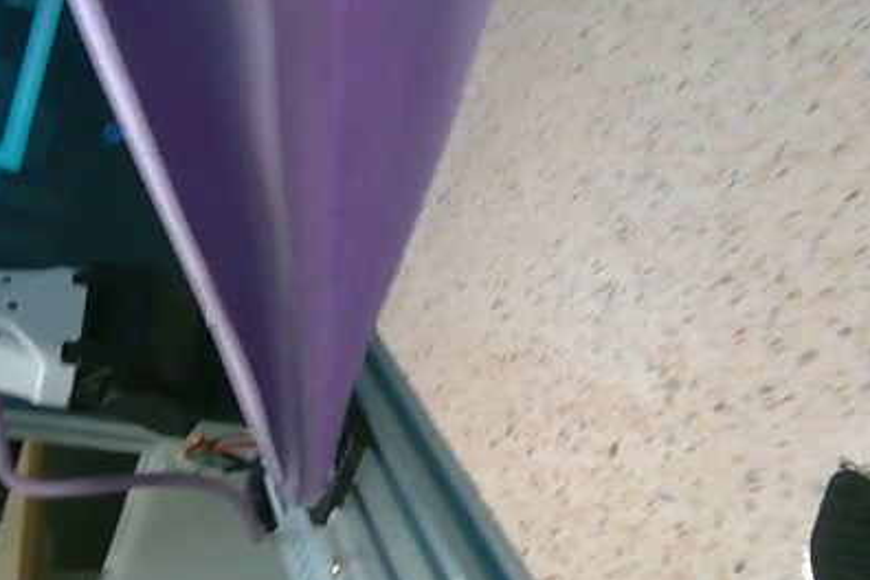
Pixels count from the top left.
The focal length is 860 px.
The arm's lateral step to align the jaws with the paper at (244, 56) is 0.7 inches left.
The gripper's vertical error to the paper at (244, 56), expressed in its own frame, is 1.7 inches up.
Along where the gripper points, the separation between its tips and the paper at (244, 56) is 1.1 inches.
